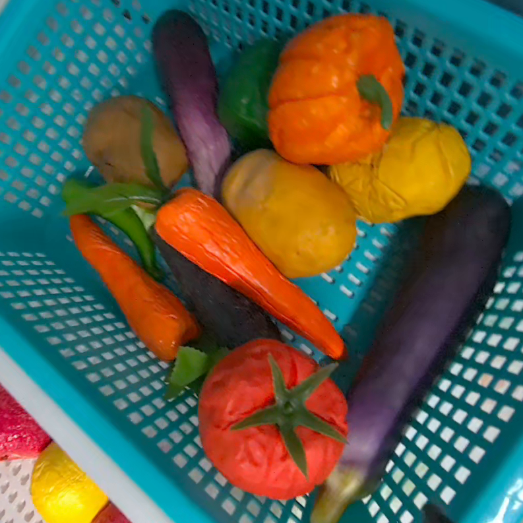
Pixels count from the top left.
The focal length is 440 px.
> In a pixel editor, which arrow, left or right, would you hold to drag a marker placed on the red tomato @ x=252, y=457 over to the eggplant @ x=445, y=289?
right
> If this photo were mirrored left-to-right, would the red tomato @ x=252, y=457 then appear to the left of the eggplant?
no
